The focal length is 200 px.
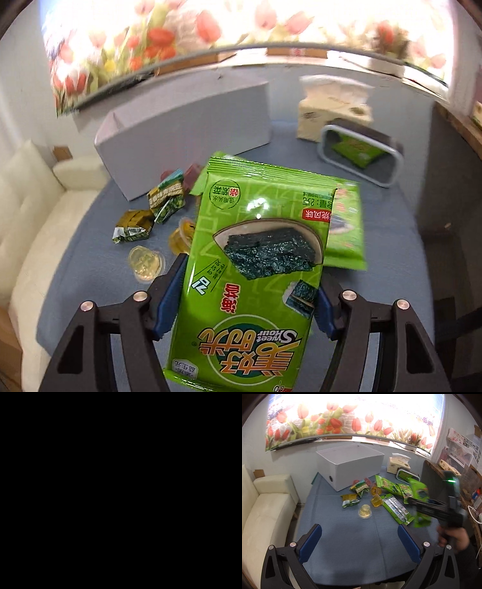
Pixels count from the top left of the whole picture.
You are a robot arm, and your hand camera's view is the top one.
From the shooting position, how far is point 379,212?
224mm

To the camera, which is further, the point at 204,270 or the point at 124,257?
the point at 124,257

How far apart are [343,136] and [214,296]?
280mm

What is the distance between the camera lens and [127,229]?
0.766 ft

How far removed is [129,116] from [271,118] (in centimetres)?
38.0

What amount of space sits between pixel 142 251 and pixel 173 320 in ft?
0.48

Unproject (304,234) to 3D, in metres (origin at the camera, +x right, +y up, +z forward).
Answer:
(0.031, -0.018, 0.091)

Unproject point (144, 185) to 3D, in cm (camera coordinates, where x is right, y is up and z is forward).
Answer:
(-16.1, 1.8, 30.0)

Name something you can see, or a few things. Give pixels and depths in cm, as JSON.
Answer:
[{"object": "green seaweed packet", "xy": [250, 272], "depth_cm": 8.9}, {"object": "small white-rimmed bin", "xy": [359, 151], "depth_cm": 25.5}]

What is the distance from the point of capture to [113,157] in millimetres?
243

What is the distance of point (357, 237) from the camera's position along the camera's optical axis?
0.607ft

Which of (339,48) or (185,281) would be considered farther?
(339,48)

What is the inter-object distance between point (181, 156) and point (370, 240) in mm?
298

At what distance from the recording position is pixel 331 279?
0.09 m

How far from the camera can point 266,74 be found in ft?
1.44

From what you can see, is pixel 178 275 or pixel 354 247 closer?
pixel 178 275

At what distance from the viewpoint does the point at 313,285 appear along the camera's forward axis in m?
0.08

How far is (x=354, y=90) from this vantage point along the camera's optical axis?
0.875 ft
